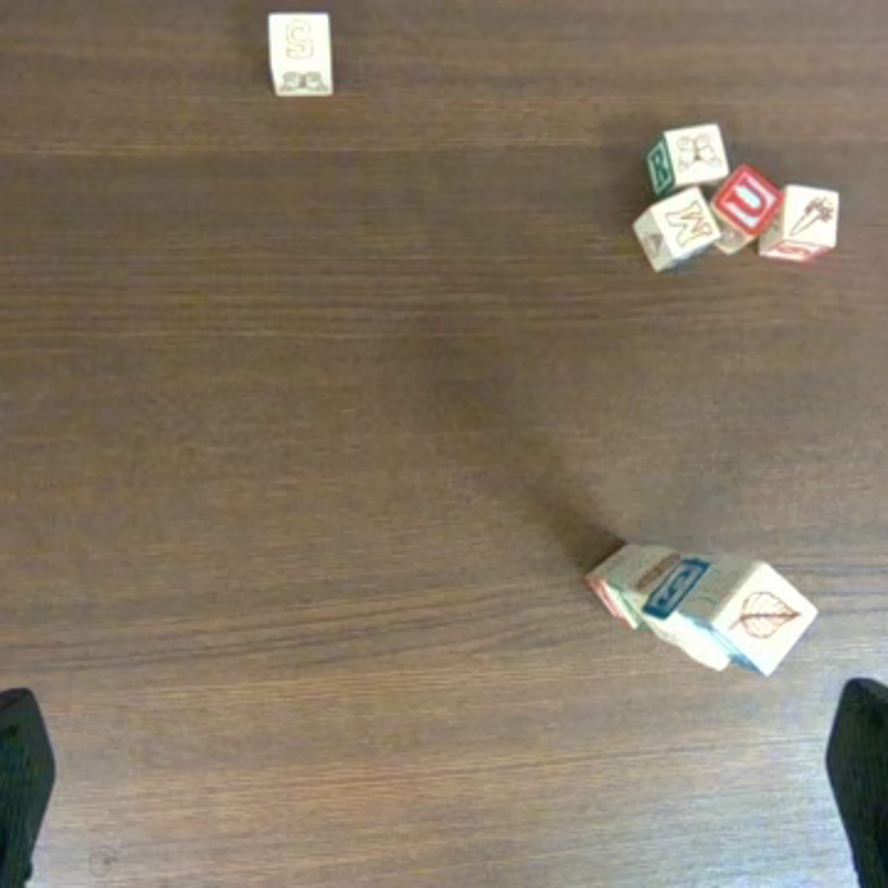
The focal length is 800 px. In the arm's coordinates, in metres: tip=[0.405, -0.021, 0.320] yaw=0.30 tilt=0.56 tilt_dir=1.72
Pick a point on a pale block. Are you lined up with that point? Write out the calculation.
Pale block: at (677, 225)
Where the gripper would land: (383, 568)
Gap right in the picture ≈ 0.150 m
Gap up in the picture ≈ 0.181 m
Picture right, in the arm's axes = (cos(yaw), sin(yaw)) = (cos(0.30), sin(0.30)) = (0.955, 0.296)
Picture up, in the arm's axes = (-sin(yaw), cos(yaw)) = (-0.296, 0.955)
Move = gap right × picture right + gap up × picture up = 0.150 × (0.955, 0.296) + 0.181 × (-0.296, 0.955) = (0.090, 0.217) m
Goal = tip + move = (0.405, -0.021) + (0.090, 0.217) = (0.495, 0.196) m
Distance to move = √(0.090² + 0.217²) = 0.235 m
Lined up (within 0.02 m)? 0.235 ≥ 0.02, so no
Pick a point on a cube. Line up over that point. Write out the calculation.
Cube: at (802, 235)
Where the gripper would land: (383, 568)
Gap right in the picture ≈ 0.220 m
Gap up in the picture ≈ 0.178 m
Picture right, in the arm's axes = (cos(yaw), sin(yaw)) = (cos(0.30), sin(0.30)) = (0.955, 0.296)
Picture up, in the arm's axes = (-sin(yaw), cos(yaw)) = (-0.296, 0.955)
Move = gap right × picture right + gap up × picture up = 0.220 × (0.955, 0.296) + 0.178 × (-0.296, 0.955) = (0.157, 0.235) m
Goal = tip + move = (0.405, -0.021) + (0.157, 0.235) = (0.562, 0.214) m
Distance to move = √(0.157² + 0.235²) = 0.283 m
Lined up to begin with (within 0.02 m)? 0.283 ≥ 0.02, so no
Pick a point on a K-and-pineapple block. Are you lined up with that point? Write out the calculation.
K-and-pineapple block: at (686, 159)
Where the gripper would land: (383, 568)
Gap right in the picture ≈ 0.156 m
Gap up in the picture ≈ 0.217 m
Picture right, in the arm's axes = (cos(yaw), sin(yaw)) = (cos(0.30), sin(0.30)) = (0.955, 0.296)
Picture up, in the arm's axes = (-sin(yaw), cos(yaw)) = (-0.296, 0.955)
Move = gap right × picture right + gap up × picture up = 0.156 × (0.955, 0.296) + 0.217 × (-0.296, 0.955) = (0.085, 0.253) m
Goal = tip + move = (0.405, -0.021) + (0.085, 0.253) = (0.490, 0.232) m
Distance to move = √(0.085² + 0.253²) = 0.267 m
Lined up (within 0.02 m)? 0.267 ≥ 0.02, so no
